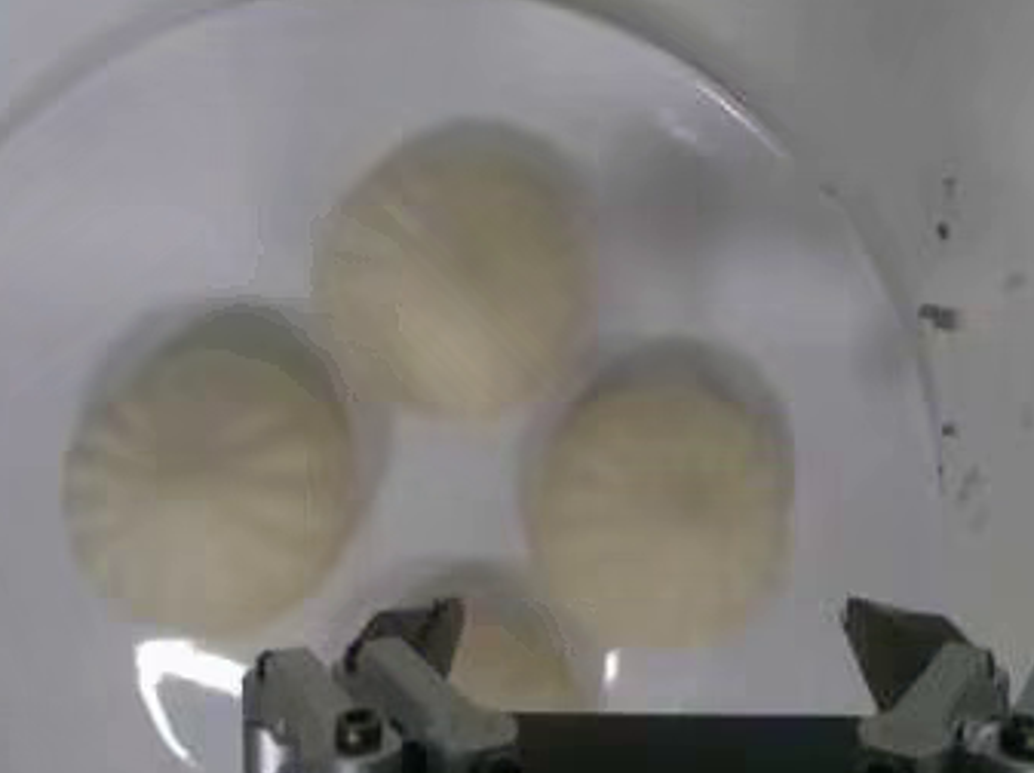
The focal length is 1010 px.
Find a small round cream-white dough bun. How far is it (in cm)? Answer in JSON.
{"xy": [207, 492], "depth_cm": 29.2}
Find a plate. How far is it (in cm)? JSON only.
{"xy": [41, 713], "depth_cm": 28.4}
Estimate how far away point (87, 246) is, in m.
0.283
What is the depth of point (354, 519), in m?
0.300
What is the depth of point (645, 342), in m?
0.314
